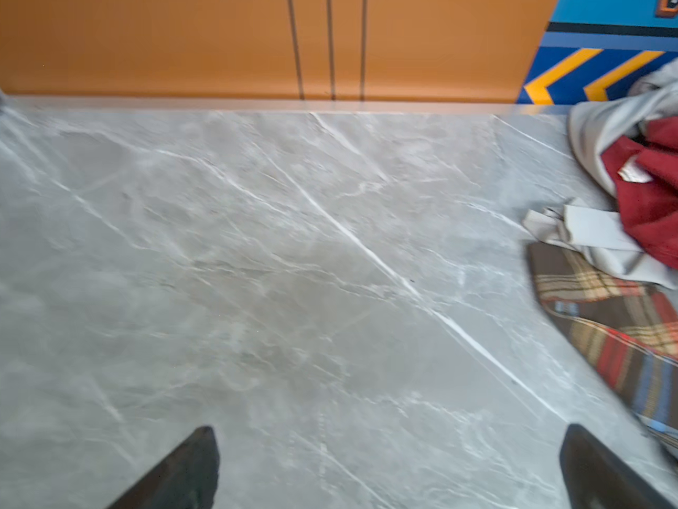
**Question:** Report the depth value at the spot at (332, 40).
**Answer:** The spot at (332, 40) has a depth from the camera of 38.2 cm.

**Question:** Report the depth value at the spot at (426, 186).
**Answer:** The spot at (426, 186) has a depth from the camera of 34.2 cm.

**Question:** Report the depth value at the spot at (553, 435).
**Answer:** The spot at (553, 435) has a depth from the camera of 22.8 cm.

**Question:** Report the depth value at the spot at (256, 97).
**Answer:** The spot at (256, 97) has a depth from the camera of 44.2 cm.

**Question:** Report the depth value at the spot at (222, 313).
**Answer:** The spot at (222, 313) has a depth from the camera of 28.7 cm.

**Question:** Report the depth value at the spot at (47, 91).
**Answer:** The spot at (47, 91) has a depth from the camera of 44.7 cm.

